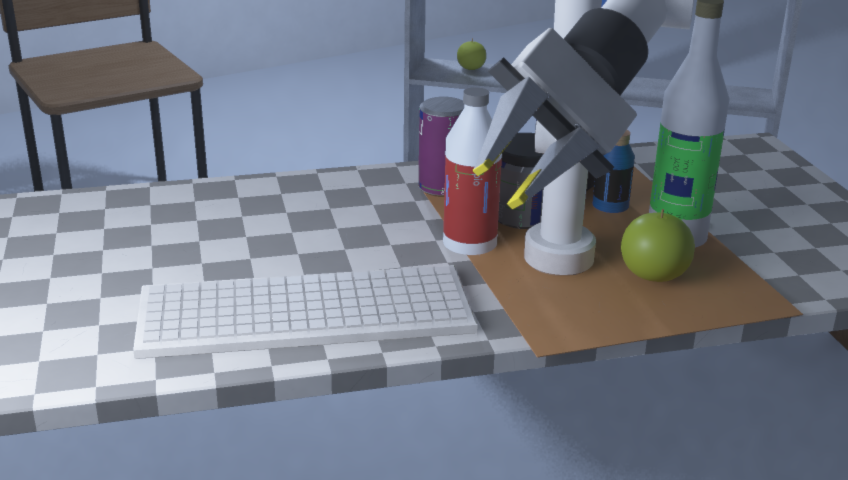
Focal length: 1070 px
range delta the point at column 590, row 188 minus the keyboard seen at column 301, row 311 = 0.3 m
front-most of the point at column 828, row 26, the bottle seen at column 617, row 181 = the bottle seen at column 617, row 181
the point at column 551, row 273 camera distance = 1.3 m
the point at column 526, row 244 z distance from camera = 1.3 m
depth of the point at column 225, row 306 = 1.2 m
